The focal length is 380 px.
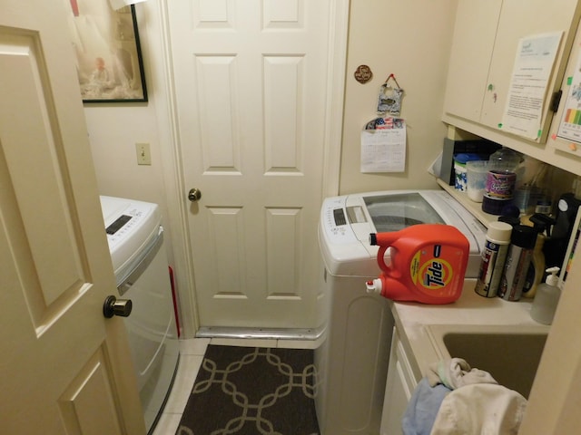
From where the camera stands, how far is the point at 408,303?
3.94ft

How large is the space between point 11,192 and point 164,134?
1326mm

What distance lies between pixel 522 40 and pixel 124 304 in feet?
4.24

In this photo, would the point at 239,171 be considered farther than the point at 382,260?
Yes

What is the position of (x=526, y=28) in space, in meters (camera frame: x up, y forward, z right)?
(0.52, 1.05, 0.65)

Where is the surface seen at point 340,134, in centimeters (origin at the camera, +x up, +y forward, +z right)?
(40, 183, 24)

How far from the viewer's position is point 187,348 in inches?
88.7

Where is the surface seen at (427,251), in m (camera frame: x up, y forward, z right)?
(-0.10, 1.13, 0.41)

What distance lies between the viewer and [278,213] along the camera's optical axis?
2.11 m

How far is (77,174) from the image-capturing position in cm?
84

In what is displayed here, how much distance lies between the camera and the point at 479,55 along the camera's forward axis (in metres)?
1.35

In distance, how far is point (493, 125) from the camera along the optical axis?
124 centimetres

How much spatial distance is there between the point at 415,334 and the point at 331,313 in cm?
42

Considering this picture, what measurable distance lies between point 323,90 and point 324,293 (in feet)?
3.19

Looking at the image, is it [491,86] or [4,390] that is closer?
[4,390]

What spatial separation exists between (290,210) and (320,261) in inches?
13.7

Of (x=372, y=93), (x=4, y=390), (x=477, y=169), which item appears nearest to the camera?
(x=4, y=390)

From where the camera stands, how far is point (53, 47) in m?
0.76

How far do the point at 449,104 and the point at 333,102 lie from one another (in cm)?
51

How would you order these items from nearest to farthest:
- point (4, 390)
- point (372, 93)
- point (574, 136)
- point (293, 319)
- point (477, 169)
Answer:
point (4, 390) → point (574, 136) → point (477, 169) → point (372, 93) → point (293, 319)

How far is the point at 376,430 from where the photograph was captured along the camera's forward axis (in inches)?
63.3

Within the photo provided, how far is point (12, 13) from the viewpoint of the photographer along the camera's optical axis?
646mm
